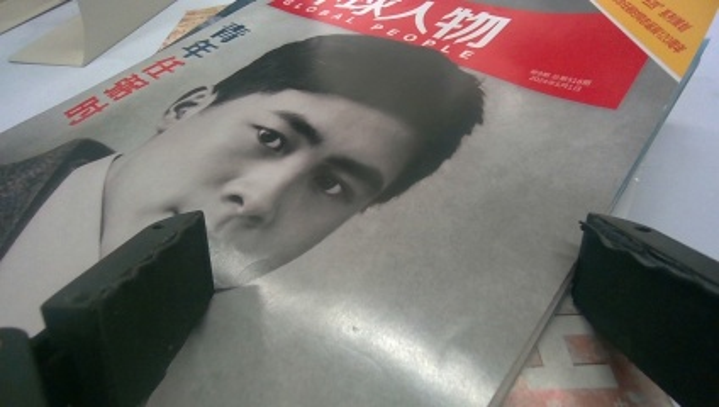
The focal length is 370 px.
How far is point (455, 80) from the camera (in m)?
0.144
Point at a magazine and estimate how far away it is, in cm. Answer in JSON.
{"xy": [395, 139], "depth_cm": 12.0}
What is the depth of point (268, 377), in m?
0.074
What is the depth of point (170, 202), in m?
0.111
